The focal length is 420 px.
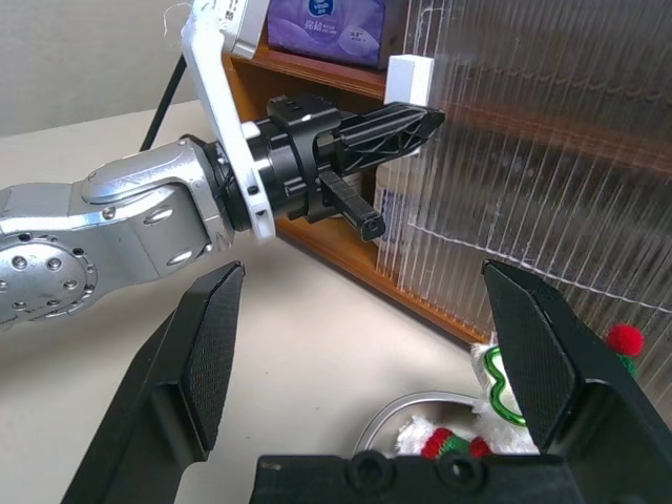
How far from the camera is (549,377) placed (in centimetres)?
7.5

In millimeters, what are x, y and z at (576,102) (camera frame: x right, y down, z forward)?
(118, -71, 196)

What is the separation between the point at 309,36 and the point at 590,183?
22.3 cm

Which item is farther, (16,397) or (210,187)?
(16,397)

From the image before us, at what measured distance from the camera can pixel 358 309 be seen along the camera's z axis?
0.364 m

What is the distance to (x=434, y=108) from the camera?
24.1 centimetres

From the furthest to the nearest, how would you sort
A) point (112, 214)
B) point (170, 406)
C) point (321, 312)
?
1. point (321, 312)
2. point (112, 214)
3. point (170, 406)

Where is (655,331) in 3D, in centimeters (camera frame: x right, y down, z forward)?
(17.2, 4.2, 21.7)

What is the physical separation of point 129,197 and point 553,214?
0.702 feet

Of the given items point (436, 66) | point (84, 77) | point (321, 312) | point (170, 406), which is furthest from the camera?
point (84, 77)

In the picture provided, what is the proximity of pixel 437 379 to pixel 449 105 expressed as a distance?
0.189 m

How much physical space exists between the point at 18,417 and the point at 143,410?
269 mm

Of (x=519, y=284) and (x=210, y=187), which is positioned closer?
(x=519, y=284)

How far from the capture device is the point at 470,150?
0.241 m

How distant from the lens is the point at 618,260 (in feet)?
0.703

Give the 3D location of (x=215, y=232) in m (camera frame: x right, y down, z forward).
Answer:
(-0.055, -0.009, 0.197)

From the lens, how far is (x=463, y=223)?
267mm

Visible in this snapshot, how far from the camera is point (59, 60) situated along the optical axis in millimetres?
644

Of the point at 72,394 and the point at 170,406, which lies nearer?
the point at 170,406

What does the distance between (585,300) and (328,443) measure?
0.175 meters

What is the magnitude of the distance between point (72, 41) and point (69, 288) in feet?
2.138

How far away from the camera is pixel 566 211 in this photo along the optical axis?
0.727 ft

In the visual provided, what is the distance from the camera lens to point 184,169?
0.179 m
